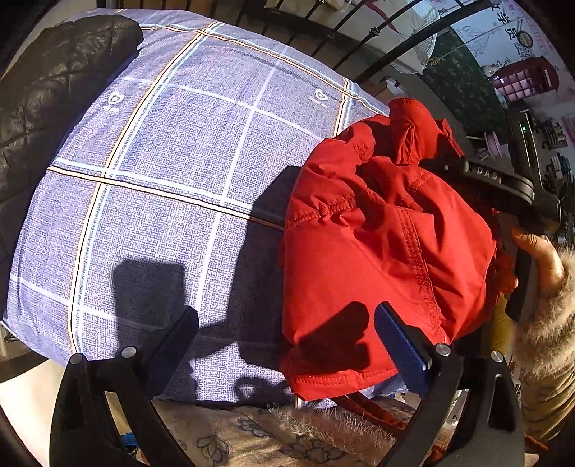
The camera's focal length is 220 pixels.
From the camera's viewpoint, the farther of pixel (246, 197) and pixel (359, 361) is pixel (246, 197).
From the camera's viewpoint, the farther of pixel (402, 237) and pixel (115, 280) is pixel (115, 280).
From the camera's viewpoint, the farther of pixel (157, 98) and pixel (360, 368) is pixel (157, 98).
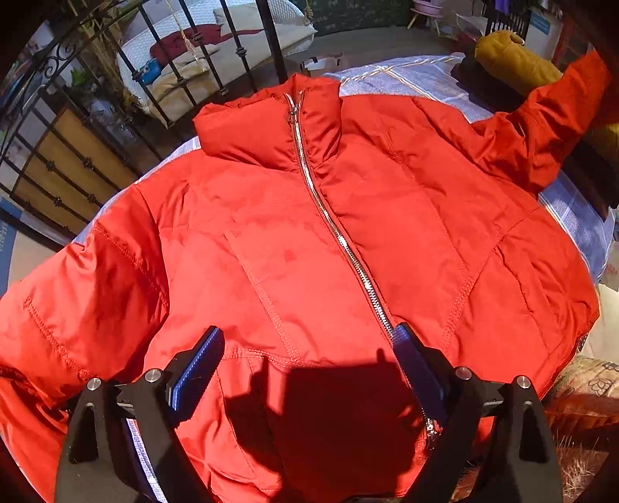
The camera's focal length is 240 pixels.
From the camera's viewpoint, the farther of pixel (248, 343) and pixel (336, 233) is pixel (336, 233).
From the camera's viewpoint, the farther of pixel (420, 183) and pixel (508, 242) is pixel (420, 183).
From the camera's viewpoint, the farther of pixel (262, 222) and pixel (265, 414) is pixel (262, 222).
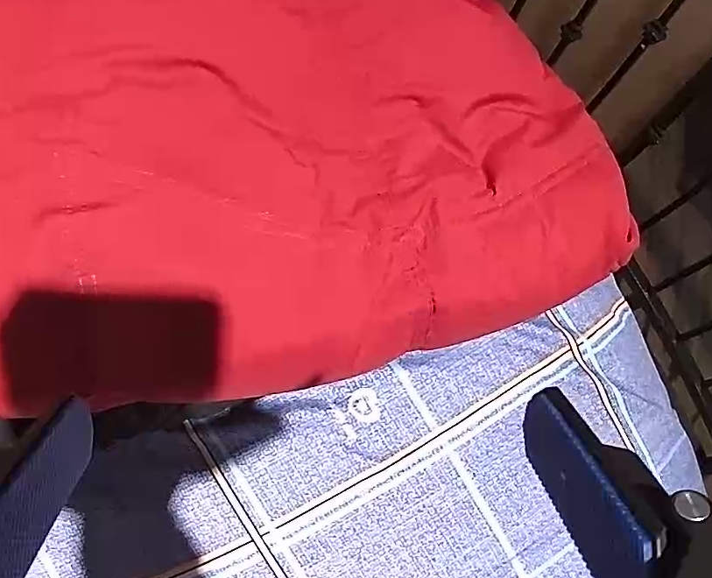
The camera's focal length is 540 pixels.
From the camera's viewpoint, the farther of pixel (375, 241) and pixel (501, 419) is pixel (501, 419).
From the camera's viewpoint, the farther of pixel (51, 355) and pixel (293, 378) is pixel (293, 378).
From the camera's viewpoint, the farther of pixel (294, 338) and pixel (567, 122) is pixel (567, 122).
